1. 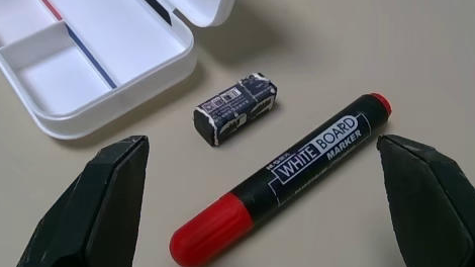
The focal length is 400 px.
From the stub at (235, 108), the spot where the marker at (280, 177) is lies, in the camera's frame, 2 centimetres right, 3 centimetres down and 2 centimetres back.
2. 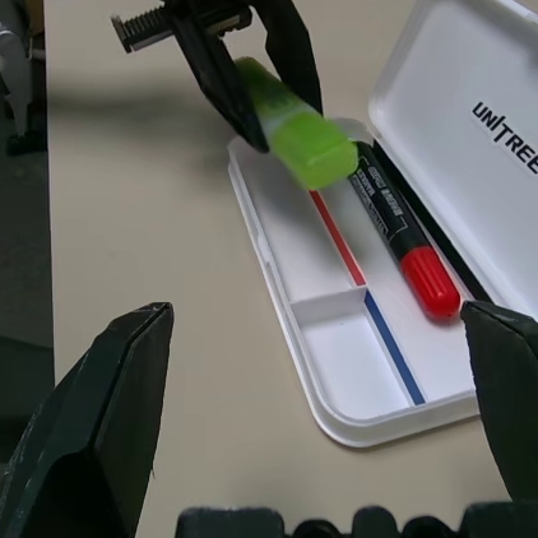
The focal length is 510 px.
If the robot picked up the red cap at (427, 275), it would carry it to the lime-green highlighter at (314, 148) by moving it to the left in the frame.
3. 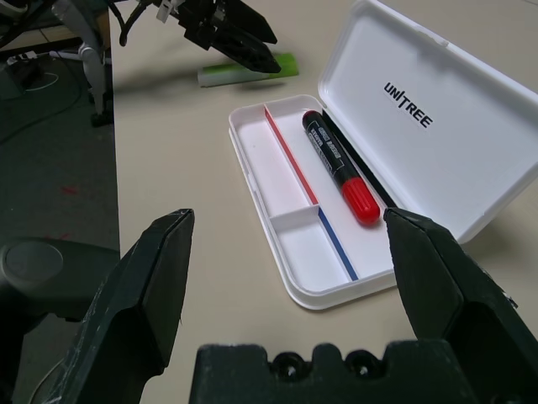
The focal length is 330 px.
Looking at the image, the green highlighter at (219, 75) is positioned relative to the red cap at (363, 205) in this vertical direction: up.
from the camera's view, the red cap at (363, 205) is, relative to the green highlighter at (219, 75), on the right.
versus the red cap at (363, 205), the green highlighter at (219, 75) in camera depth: farther
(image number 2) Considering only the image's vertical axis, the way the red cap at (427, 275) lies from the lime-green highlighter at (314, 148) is down.
